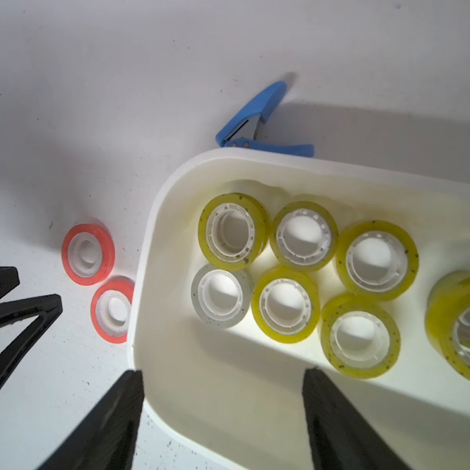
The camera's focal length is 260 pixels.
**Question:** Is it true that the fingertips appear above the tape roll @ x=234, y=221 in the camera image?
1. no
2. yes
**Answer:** 1.

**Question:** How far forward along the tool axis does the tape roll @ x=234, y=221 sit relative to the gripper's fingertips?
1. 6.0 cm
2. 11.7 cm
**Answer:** 2.

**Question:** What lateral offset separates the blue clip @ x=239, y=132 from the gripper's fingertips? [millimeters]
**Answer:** right: 13 mm

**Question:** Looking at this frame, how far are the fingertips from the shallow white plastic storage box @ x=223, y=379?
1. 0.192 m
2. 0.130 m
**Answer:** 2.

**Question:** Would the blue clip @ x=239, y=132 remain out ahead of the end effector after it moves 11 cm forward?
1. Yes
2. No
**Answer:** 1.

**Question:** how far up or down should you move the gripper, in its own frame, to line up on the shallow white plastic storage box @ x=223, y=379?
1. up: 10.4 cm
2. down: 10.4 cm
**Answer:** 2.

